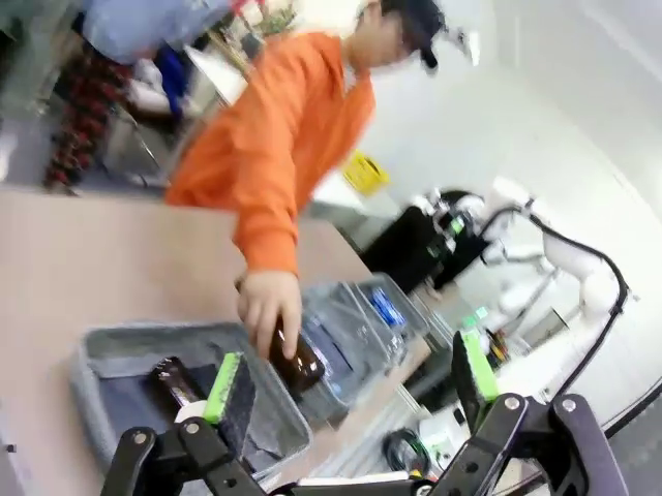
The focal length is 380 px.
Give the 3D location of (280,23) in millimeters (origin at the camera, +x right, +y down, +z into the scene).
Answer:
(-437, -1995, 2802)

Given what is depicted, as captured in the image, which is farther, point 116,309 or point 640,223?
point 640,223

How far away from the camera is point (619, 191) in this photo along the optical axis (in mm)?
2563

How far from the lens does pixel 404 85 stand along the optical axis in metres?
2.851

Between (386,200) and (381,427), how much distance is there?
2154mm

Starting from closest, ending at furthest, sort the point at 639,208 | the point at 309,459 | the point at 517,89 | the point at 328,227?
the point at 309,459 < the point at 328,227 < the point at 639,208 < the point at 517,89

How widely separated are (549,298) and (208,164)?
272.5 cm

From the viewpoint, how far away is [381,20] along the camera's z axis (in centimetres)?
73.3

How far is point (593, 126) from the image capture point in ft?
8.333

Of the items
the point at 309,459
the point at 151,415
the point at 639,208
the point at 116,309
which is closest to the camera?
the point at 151,415

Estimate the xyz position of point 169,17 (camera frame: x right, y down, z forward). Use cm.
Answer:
(-57.8, -84.5, 106.2)

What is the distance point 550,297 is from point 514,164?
4.109ft

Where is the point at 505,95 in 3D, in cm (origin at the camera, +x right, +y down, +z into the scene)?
(165.4, -150.8, 309.0)

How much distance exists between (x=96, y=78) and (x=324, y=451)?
146.9cm

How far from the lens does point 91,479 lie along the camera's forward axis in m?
0.301

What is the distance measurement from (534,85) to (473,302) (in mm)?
2121

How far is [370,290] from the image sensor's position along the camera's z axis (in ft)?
3.832

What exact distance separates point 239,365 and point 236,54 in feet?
10.116

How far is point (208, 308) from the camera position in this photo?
645 mm

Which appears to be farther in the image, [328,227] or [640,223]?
[640,223]

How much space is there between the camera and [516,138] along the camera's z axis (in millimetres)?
3066

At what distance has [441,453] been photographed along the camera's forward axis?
0.959 m

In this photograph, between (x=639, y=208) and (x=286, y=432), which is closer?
(x=286, y=432)
